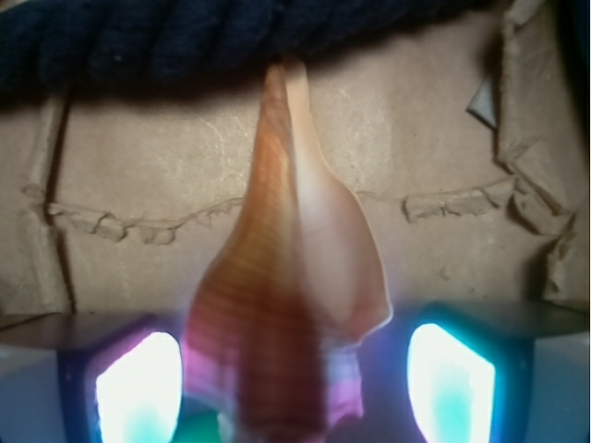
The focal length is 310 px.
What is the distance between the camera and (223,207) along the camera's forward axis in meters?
0.067

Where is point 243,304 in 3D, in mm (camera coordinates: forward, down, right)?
(66, 17, -8)

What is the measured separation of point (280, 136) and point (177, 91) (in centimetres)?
2.5

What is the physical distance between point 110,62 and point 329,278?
0.059 metres

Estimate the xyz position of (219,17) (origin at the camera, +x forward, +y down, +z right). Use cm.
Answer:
(4.8, -3.4, -1.0)

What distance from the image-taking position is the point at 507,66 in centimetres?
6.1

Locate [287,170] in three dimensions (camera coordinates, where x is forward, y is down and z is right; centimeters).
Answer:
(6.7, -1.2, 0.1)

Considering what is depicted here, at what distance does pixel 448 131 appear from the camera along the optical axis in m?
0.069

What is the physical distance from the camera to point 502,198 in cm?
6.9

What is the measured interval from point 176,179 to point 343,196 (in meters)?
0.037

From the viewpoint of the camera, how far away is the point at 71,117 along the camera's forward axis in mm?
66

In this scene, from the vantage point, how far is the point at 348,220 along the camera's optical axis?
68mm

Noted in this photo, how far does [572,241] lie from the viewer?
0.224 ft

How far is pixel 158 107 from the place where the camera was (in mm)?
67

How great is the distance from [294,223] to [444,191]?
36mm

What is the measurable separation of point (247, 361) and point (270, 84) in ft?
0.199

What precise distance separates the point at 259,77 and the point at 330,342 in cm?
6.1

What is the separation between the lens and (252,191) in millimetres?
67
